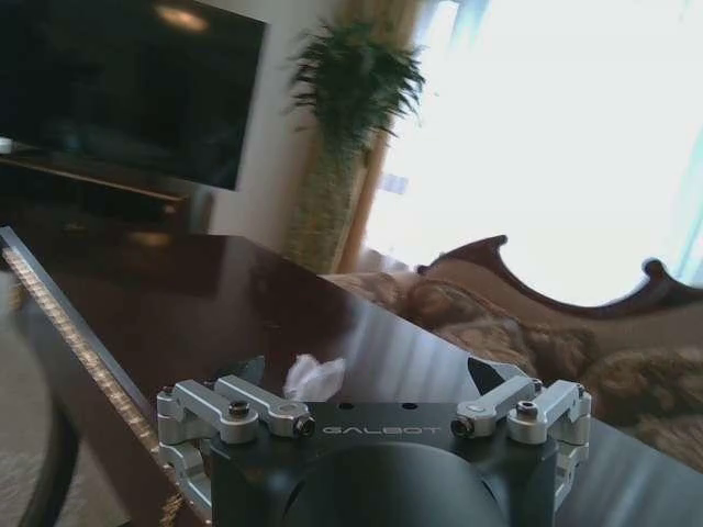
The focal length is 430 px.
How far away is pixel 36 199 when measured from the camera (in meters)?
2.301

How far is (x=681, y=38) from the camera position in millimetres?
1893

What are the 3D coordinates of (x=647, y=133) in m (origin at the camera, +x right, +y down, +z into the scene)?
(1.393, -0.616, 1.976)

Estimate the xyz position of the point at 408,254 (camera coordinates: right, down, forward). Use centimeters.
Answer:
(39.7, -7.8, 280.1)

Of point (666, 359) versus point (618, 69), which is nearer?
point (666, 359)

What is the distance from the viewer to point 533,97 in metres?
2.287

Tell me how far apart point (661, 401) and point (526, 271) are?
3.652ft

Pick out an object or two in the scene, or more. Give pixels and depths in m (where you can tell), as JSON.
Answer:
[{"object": "scrap", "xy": [315, 377], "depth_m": 0.392}, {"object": "table", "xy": [209, 296]}]

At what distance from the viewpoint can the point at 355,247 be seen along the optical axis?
2.981 metres

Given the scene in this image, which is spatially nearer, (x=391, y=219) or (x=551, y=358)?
(x=551, y=358)

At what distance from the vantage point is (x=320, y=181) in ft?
7.480

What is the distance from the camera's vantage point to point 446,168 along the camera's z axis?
2614 mm

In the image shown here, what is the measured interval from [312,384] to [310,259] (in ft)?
6.760

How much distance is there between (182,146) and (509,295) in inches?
74.07

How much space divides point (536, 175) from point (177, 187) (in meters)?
2.025

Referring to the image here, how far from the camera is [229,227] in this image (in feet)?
9.459

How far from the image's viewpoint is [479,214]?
248.5 centimetres

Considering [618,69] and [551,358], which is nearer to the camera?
[551,358]
